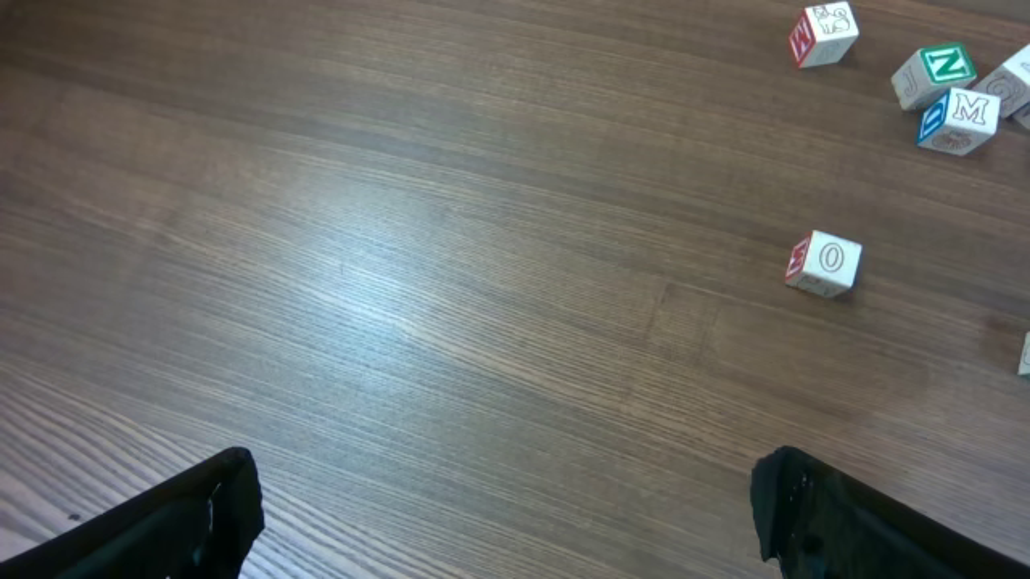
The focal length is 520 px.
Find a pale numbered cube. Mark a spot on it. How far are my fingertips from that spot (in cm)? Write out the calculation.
Where the fingertips would meet: pixel (510, 475), depth ≈ 9.5 cm
Pale numbered cube: pixel (959, 118), depth ≈ 35.3 cm
Forward = object depth - fingertip depth = 35.3 - 9.5 = 25.8 cm
Right of the fingertips ≈ 30.4 cm
Down from the fingertips ≈ -15.2 cm
Straight-line distance = sqrt(forward^2 + right^2 + down^2) = sqrt(25.8^2 + 30.4^2 + (-15.2)^2) = 42.7 cm
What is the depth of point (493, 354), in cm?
35.8
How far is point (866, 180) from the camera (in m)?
0.38
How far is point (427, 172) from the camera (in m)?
0.40
